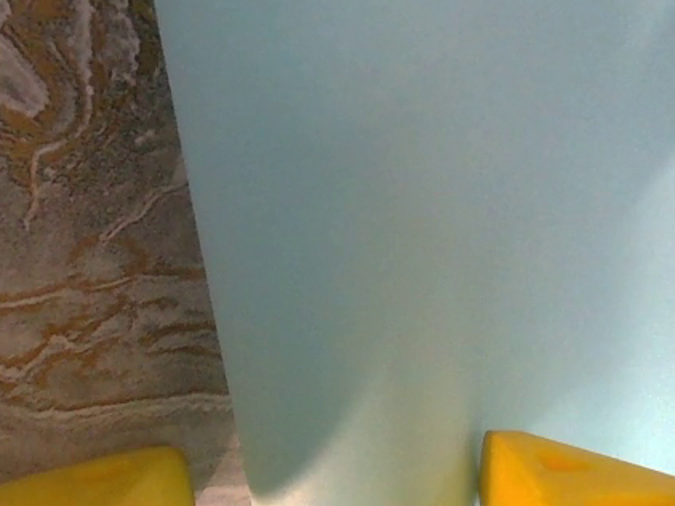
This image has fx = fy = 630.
Operator: Depth of the surface at <426, 151> from the viewer in inches?
Robot: 3.4
Operator: Depth of the surface at <346, 154> from the viewer in inches?
Robot: 3.3
Operator: Depth of the surface at <106, 468> from the viewer in inches?
Robot: 3.1
Operator: Depth of the surface at <586, 325> from the viewer in inches?
Robot: 4.2
